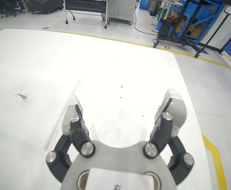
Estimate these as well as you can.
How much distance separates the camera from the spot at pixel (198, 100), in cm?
The camera is 106.8 cm from the spot at pixel (198, 100).
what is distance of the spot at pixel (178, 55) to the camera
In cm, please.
About 170.8 cm from the camera.
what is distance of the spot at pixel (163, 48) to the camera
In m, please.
Around 1.791 m.
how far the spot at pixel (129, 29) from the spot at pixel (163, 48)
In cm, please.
Roughly 112.9 cm in a straight line.
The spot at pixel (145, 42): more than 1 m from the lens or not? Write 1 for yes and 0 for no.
1
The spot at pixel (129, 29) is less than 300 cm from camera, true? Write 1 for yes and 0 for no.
1
